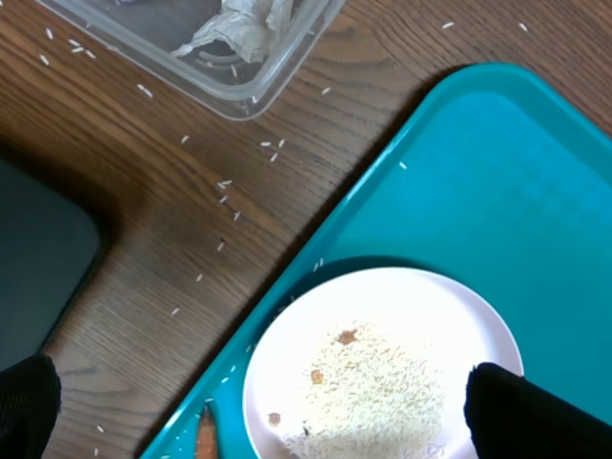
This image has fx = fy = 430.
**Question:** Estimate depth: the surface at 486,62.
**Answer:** 27.5cm.

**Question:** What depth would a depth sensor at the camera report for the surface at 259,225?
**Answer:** 28.0cm.

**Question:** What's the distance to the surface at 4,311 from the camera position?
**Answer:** 26.8cm.

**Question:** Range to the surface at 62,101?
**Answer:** 25.0cm.

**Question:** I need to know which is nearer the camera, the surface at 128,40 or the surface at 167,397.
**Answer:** The surface at 128,40.

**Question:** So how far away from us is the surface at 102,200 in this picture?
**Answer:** 26.5cm.

